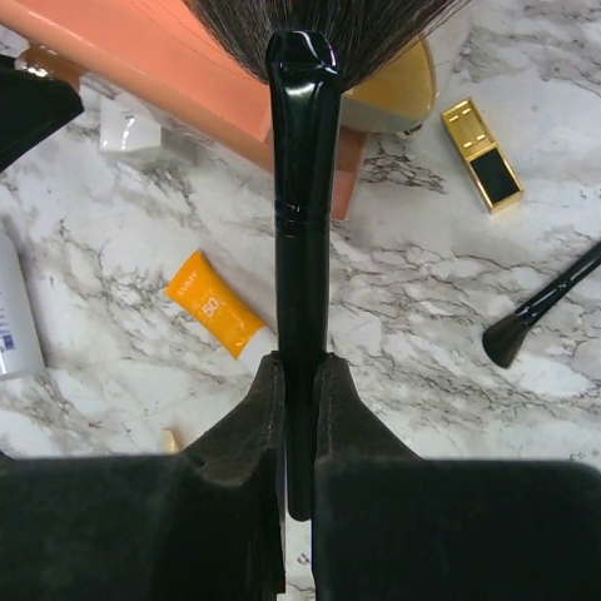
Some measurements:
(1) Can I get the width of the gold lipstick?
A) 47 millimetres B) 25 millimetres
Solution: B) 25 millimetres
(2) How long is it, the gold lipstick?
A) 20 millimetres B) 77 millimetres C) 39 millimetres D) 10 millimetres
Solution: B) 77 millimetres
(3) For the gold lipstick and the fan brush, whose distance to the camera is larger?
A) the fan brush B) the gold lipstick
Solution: B) the gold lipstick
